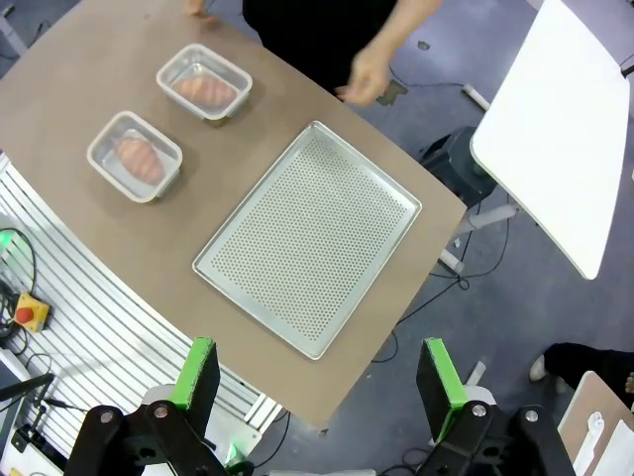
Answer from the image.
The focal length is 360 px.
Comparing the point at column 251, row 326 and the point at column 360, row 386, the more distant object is the point at column 360, row 386.
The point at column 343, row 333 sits 70.2 cm from the camera.
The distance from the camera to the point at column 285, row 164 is 72.6 cm.
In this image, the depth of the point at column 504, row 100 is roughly 87.7 cm.
